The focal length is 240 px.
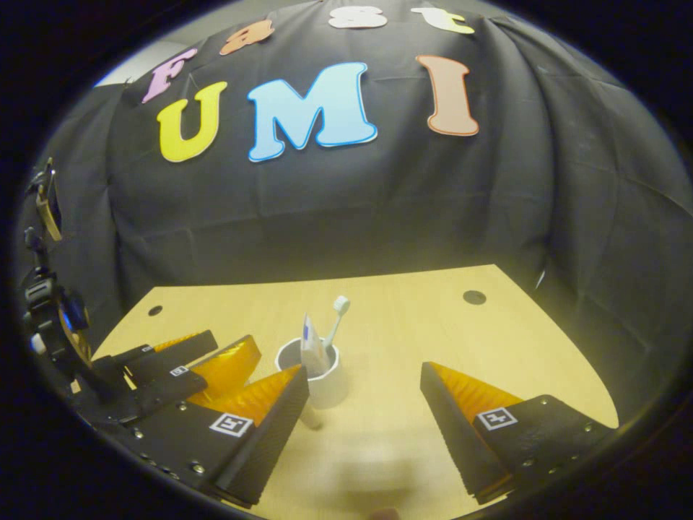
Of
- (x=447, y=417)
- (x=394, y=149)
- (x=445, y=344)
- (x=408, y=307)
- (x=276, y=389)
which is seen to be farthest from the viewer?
(x=394, y=149)

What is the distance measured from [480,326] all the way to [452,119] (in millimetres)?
561

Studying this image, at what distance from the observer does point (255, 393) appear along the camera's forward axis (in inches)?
3.90

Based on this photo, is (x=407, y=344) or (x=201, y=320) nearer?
(x=407, y=344)

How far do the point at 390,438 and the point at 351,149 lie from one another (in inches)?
25.15

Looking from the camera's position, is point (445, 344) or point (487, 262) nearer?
point (445, 344)

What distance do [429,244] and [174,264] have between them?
0.867 meters

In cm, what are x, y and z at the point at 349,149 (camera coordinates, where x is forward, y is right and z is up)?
(51.7, 0.4, 31.1)

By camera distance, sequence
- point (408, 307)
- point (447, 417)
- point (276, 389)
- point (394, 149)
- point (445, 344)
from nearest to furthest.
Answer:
point (447, 417)
point (276, 389)
point (445, 344)
point (408, 307)
point (394, 149)

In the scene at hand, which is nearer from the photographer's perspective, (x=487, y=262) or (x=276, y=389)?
(x=276, y=389)

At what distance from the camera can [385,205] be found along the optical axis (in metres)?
0.564

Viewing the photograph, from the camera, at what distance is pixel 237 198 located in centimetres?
59.2

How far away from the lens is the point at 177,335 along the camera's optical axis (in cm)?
39.9

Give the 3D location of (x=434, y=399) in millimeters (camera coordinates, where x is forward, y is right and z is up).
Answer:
(102, 48, -90)

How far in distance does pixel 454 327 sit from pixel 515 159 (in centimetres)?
53.9

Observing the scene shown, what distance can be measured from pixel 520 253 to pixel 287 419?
2.439 ft

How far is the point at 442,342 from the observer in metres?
0.339

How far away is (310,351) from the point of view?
197mm

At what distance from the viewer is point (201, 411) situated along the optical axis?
6.3cm

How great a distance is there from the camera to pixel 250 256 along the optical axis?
2.138 ft

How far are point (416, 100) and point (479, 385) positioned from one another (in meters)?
0.656

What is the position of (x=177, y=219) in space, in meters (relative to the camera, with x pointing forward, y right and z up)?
(0.625, -0.574, 0.160)

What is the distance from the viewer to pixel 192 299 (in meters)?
0.541
